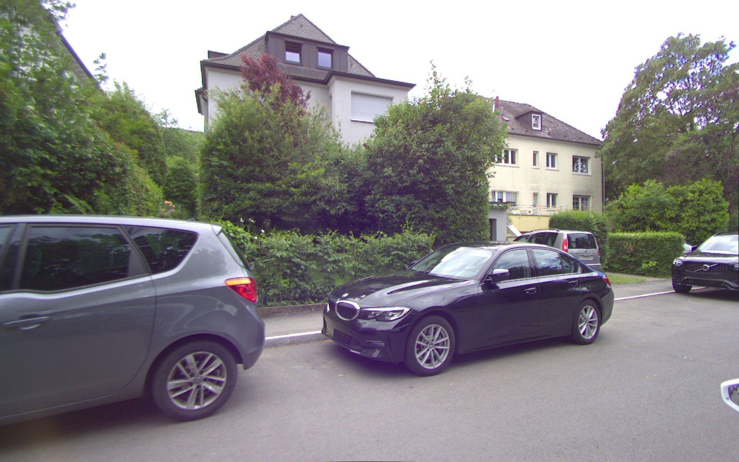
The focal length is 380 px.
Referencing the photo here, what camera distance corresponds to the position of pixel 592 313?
18.5 ft

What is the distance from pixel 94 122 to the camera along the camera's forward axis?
685 cm

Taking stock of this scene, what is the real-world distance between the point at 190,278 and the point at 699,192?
2585cm

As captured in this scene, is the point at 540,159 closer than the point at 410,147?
No

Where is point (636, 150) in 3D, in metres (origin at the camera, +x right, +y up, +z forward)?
(18.97, 5.77, 27.24)

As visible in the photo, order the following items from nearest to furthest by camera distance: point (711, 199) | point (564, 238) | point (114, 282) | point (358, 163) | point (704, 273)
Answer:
point (114, 282), point (704, 273), point (564, 238), point (358, 163), point (711, 199)

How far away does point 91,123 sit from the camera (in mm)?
6364

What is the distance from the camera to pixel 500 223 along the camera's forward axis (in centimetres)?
1678

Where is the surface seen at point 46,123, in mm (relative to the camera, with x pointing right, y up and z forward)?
(-4845, 1577, 5632)

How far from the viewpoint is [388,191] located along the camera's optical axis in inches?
537

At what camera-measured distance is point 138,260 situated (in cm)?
295

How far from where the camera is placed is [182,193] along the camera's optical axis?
24.6 m

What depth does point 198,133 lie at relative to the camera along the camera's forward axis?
447 inches

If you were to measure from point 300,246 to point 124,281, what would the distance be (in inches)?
179

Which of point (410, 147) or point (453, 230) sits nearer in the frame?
point (410, 147)

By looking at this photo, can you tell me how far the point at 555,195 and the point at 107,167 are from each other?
95.6 feet

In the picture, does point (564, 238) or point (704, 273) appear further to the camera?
point (564, 238)

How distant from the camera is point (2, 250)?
248cm

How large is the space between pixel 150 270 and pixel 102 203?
12.7 ft

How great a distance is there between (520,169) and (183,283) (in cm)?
2771

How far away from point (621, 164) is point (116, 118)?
110ft

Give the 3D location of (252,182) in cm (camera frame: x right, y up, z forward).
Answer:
(-356, 146, 1124)

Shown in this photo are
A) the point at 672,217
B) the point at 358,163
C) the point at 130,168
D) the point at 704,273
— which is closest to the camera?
the point at 130,168
